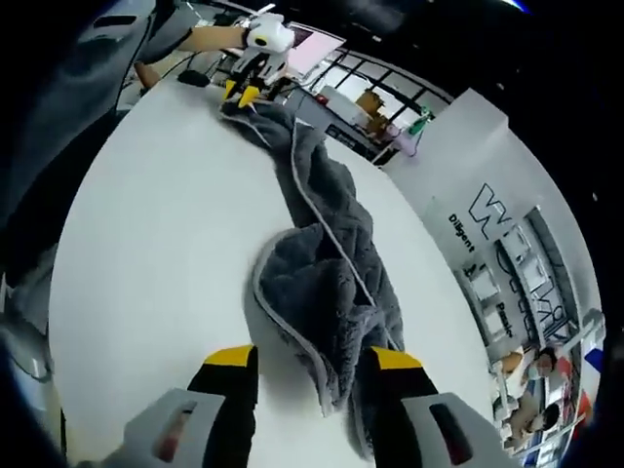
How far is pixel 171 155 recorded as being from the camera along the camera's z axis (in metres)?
0.183

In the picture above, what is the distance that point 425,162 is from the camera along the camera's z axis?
2.198 metres

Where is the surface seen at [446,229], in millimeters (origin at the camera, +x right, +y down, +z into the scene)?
(1685, -273, 2217)

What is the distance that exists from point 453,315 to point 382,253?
1.251ft

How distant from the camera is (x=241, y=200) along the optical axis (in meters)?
0.220

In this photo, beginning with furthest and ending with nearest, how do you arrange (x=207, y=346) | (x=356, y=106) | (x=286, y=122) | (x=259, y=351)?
(x=356, y=106), (x=286, y=122), (x=259, y=351), (x=207, y=346)

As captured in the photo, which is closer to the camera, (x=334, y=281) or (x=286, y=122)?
(x=334, y=281)

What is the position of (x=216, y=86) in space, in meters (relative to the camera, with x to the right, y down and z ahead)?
(-0.287, -0.494, 0.418)

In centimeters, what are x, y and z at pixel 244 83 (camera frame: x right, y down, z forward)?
(-13.0, -31.8, 27.8)

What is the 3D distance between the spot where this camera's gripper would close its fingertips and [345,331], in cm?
1.6

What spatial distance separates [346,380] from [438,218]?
2.719 meters

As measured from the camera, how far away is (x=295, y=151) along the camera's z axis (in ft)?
0.941

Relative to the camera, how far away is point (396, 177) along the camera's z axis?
248.6 cm

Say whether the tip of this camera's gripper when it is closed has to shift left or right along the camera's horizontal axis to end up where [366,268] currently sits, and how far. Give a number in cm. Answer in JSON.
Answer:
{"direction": "right", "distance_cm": 4.2}

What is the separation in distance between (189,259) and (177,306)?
0.134ft

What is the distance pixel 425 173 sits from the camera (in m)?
2.232

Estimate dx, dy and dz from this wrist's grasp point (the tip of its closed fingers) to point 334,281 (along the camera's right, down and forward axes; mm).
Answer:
(7, -30, 44)

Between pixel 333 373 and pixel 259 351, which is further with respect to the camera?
pixel 259 351

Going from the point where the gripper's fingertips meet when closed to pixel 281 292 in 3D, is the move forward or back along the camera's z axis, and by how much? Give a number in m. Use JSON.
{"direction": "forward", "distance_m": 0.034}

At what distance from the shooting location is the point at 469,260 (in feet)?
6.304

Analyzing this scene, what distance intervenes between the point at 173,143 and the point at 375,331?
1.038 feet

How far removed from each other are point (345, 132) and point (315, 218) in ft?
7.399

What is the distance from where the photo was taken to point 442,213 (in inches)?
87.79

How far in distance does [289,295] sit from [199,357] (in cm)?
8.5

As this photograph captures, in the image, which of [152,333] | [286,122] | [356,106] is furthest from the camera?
[356,106]

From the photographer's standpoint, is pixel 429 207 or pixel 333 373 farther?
pixel 429 207

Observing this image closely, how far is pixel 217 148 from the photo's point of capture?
247 mm
